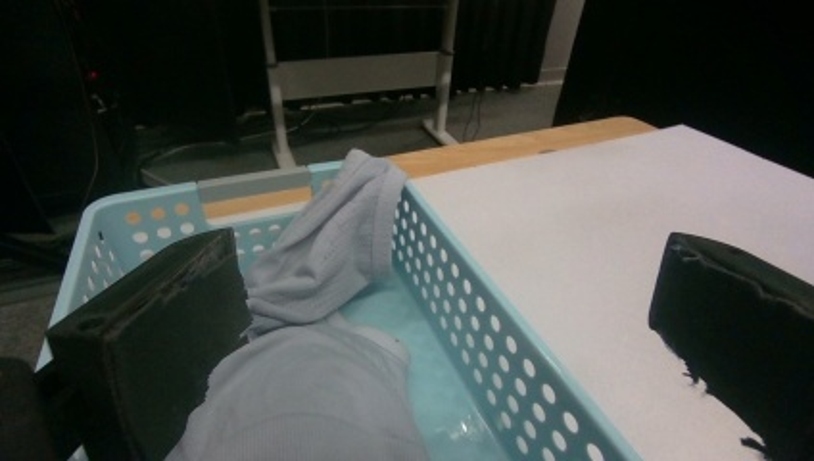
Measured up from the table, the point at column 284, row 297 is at 6.0 centimetres.
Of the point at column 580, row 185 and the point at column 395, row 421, the point at column 395, row 421 is higher.
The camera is 24.4 centimetres above the table.
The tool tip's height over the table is 17.0 centimetres.
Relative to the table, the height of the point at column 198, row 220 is 5.9 centimetres.
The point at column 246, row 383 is 7.4 centimetres above the table.
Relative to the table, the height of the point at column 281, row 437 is 7.7 centimetres.
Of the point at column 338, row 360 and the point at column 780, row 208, the point at column 780, row 208 is lower.
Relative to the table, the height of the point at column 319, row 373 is 7.4 centimetres.
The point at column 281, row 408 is 7.7 centimetres above the table.
